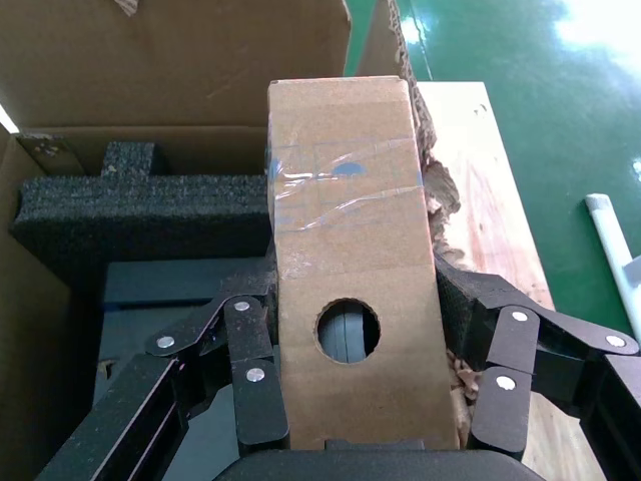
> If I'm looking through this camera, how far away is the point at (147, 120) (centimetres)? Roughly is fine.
Along the camera's viewing axis, the point at (147, 120) is 37 cm out.
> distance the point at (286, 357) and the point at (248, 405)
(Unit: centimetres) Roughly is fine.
The segment joining the point at (286, 357) and the point at (248, 405) has a length of 4 cm.
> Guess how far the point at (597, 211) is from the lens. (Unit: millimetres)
From the lens, the point at (597, 211) is about 1354 mm away.
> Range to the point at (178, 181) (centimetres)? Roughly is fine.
From the viewpoint of this photo, the point at (178, 181) is 37 cm away.
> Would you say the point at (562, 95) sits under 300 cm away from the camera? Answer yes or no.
yes
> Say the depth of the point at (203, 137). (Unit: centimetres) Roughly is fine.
From where the picture was taken, the point at (203, 137) is about 39 cm away.
